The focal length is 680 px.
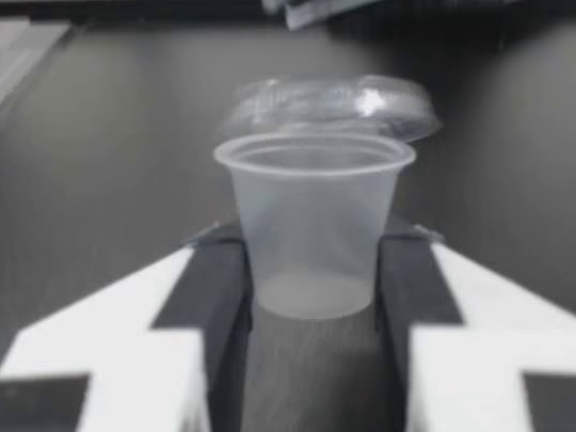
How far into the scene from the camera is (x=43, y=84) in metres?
0.52

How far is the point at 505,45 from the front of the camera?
0.53 metres

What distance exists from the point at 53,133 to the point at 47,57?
0.14 meters

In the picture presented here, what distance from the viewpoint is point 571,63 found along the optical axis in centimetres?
49.2

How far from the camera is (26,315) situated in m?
0.32

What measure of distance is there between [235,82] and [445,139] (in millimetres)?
167

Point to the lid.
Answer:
[330, 104]

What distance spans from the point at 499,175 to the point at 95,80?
0.31 m

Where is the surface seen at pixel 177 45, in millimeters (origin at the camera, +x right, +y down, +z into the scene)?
(-91, -141, 567)

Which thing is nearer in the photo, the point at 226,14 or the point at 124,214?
the point at 124,214

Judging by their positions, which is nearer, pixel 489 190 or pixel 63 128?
pixel 489 190

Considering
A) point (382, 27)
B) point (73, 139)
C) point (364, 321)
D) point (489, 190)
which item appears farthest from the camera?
point (382, 27)

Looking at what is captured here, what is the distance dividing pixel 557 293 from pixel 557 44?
0.29 metres

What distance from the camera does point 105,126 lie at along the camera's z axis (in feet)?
1.51

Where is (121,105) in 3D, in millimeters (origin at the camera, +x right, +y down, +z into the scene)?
(-117, -78, 484)

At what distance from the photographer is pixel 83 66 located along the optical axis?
0.54 meters

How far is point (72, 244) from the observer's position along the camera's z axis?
14.00 inches

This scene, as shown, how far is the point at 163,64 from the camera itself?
53.7 centimetres
